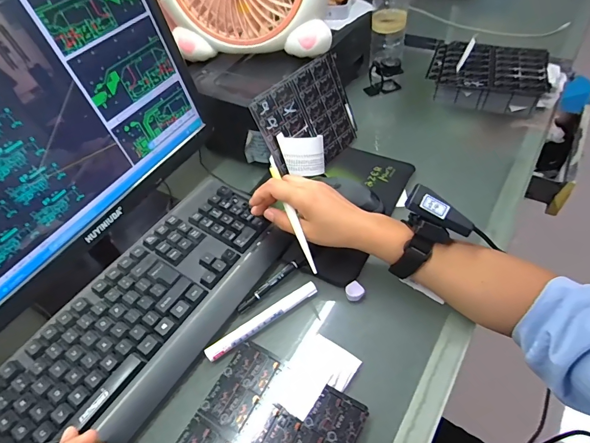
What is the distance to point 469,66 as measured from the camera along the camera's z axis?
653 mm

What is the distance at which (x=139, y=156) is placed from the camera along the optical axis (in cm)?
47.5

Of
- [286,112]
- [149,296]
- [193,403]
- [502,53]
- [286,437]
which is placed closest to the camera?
[286,437]

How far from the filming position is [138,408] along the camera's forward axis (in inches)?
14.41

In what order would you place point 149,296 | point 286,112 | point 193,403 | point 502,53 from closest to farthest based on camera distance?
point 193,403 → point 149,296 → point 286,112 → point 502,53

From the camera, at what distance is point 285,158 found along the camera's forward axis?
1.762 ft

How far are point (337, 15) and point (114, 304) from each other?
1.970ft

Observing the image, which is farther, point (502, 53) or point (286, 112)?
point (502, 53)

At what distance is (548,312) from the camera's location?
35.5cm

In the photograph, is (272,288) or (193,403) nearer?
(193,403)

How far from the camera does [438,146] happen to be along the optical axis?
737 mm

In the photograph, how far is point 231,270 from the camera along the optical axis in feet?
1.494

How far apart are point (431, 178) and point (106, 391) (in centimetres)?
72.1

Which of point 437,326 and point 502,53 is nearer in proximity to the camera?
point 437,326

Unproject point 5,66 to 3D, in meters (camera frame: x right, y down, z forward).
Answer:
(-0.269, -0.144, 0.341)

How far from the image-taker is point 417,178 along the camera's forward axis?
0.859 meters

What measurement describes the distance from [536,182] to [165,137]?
0.616 m

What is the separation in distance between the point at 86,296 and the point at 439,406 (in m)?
0.399

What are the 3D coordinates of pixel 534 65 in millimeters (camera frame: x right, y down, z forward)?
(420, -273, 645)

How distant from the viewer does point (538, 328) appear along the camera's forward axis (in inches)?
14.12

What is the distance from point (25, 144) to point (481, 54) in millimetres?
736

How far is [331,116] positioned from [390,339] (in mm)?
357

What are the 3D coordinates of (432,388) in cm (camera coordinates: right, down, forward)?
(13.9, 16.8, 37.1)
